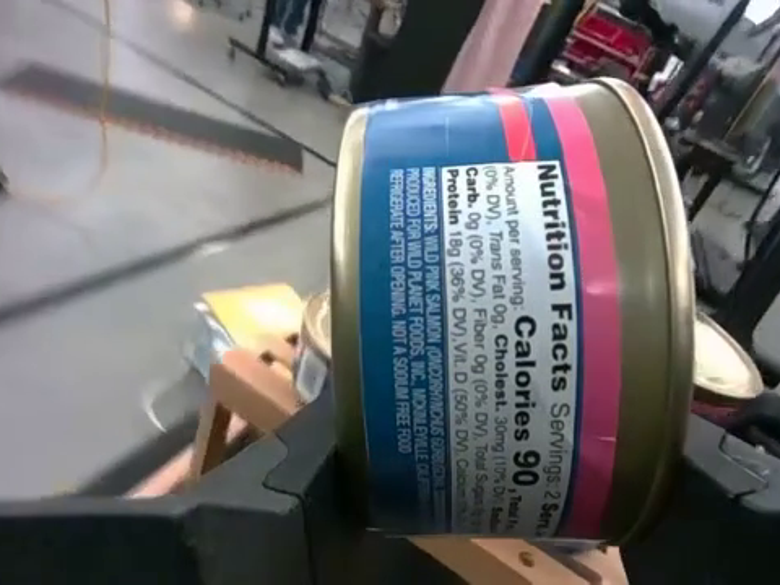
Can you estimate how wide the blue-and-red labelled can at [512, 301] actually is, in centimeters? The blue-and-red labelled can at [512, 301]: about 4.1cm.
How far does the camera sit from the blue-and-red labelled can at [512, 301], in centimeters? It's roughly 6.1cm from the lens.
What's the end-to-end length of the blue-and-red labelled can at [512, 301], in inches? close to 2.5in
